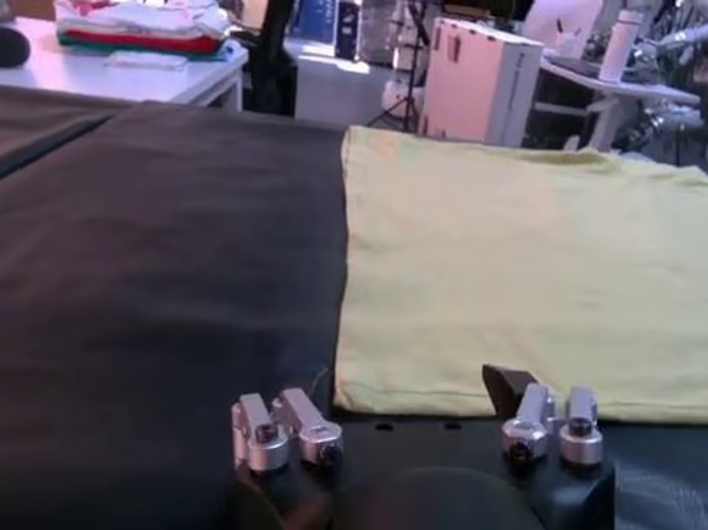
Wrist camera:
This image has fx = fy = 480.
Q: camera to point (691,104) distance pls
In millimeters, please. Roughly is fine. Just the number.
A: 1416
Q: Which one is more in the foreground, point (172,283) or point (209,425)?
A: point (209,425)
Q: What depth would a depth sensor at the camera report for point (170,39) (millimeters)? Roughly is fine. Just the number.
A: 920
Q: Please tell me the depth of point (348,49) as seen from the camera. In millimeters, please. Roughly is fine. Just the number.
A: 6238
